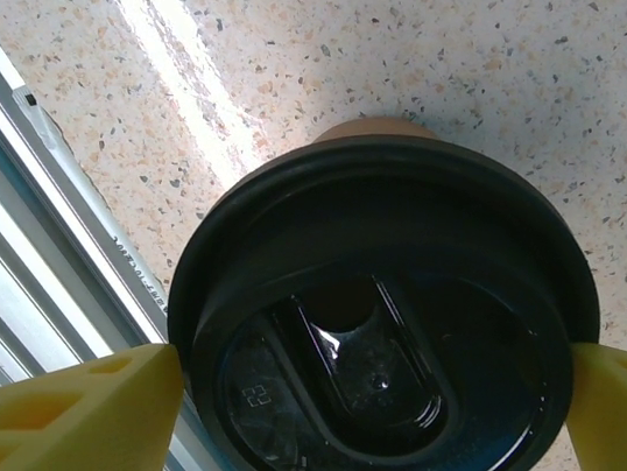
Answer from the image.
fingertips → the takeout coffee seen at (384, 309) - 0.020 m
